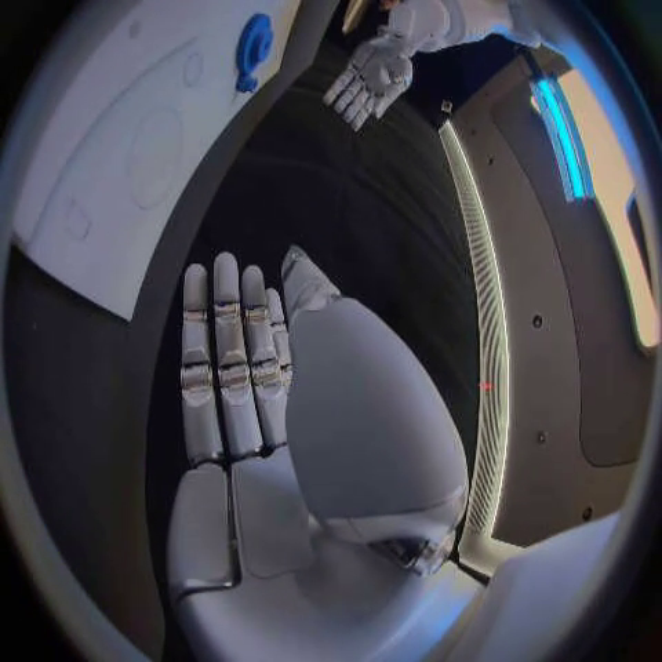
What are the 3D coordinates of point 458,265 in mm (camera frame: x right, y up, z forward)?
(1039, 404, 1225)

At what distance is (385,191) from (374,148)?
0.30 m

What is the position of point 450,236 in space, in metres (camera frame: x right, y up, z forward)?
(0.987, 0.594, 1.231)

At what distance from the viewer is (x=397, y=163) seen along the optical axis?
1.07 metres

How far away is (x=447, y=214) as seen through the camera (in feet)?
4.18

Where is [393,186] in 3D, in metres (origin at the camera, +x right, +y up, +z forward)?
(0.423, 0.718, 1.003)

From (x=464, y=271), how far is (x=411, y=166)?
78.8cm

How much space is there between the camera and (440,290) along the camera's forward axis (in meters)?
1.06

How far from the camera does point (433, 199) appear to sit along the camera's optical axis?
1204 millimetres

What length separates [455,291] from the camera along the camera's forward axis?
45.14 inches

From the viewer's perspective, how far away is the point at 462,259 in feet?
4.19

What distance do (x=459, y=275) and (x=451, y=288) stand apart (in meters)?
0.22

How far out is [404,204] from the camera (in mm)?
1019

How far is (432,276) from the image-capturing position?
1036 mm

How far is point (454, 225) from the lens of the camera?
130.1 cm

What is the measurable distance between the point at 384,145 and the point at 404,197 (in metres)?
0.37
